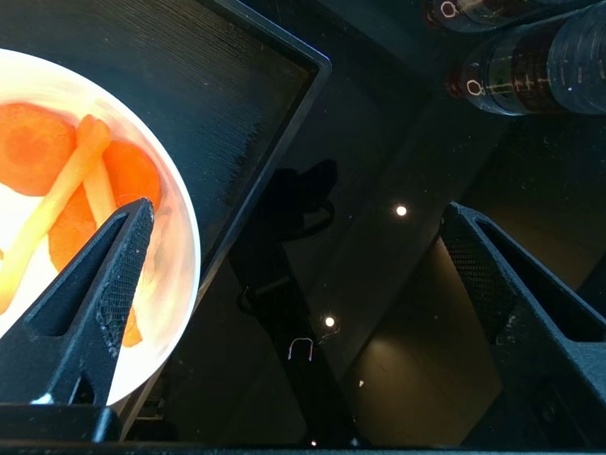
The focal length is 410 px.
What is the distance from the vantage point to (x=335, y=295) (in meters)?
0.197

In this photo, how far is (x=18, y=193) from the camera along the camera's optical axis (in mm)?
148

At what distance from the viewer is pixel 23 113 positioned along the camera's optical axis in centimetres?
14.2

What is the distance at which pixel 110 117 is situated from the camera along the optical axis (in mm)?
137

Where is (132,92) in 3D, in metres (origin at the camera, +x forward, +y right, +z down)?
(0.152, -0.067, -0.053)

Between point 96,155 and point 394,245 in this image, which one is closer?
point 96,155

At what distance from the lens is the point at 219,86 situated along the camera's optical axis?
0.157 m

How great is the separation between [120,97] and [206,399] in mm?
144

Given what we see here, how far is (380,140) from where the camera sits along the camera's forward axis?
186 mm

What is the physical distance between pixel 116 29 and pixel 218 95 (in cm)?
4.4

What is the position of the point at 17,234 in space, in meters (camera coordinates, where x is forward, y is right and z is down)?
(0.149, -0.113, 0.003)

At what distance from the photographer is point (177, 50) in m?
0.151

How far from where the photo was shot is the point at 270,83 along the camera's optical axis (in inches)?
6.31

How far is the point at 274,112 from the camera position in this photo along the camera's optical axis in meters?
0.164

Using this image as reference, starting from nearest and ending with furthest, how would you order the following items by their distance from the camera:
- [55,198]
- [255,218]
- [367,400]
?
[55,198] → [255,218] → [367,400]

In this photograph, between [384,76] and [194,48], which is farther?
[384,76]

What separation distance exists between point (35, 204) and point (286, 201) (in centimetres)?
10.4

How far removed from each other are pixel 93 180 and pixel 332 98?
103mm

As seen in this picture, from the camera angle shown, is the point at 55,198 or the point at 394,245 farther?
the point at 394,245

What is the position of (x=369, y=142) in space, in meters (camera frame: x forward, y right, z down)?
(0.184, 0.029, -0.038)

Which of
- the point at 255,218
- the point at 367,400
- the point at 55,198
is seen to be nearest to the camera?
the point at 55,198

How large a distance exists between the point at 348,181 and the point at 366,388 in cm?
11.0

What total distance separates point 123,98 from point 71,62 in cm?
2.2
